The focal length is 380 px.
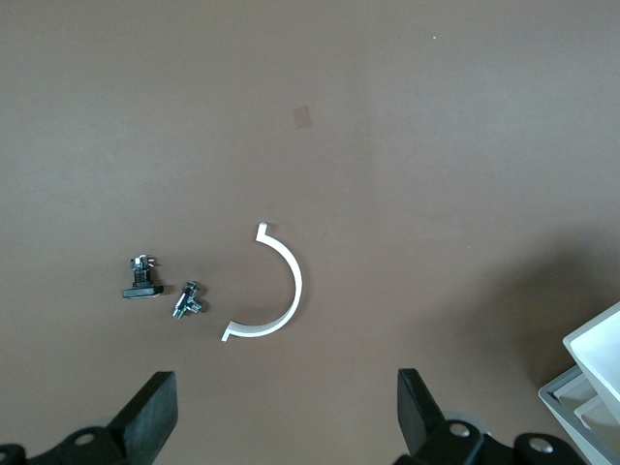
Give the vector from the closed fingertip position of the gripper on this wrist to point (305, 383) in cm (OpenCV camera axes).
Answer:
(-0.2, 17.7, 44.8)

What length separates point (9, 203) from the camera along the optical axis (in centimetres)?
58.8

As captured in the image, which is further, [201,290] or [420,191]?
[201,290]

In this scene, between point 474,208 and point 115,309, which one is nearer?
point 474,208

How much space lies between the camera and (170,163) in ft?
1.865

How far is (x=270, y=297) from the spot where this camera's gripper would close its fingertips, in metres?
0.434

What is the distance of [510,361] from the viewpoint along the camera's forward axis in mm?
591

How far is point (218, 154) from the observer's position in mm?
563

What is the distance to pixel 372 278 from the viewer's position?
0.582 meters

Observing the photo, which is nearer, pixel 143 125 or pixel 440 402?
pixel 143 125

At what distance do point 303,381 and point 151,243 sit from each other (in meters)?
0.329

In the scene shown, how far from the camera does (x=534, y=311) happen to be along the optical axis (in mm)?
578

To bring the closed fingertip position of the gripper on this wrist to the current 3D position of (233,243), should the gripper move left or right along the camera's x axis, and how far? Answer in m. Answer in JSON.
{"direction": "left", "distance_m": 0.112}

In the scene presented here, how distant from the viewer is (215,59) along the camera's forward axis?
54.3 centimetres

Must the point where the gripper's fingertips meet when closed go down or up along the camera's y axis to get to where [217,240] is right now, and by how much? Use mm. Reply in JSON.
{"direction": "up", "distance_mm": 56}

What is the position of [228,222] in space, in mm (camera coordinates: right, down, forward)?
(-131, -22, 578)

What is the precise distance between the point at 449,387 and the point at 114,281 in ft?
1.851

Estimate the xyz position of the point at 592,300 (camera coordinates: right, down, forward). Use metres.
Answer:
(0.430, 0.098, 0.572)

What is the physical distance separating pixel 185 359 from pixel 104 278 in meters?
0.186

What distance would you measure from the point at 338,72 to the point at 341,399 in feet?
1.673

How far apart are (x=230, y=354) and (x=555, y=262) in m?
0.528

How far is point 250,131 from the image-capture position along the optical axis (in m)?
0.557

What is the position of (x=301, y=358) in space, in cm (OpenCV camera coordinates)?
(-1.8, 19.7, 60.6)

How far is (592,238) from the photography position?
55.9 centimetres

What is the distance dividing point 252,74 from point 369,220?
27.5 cm
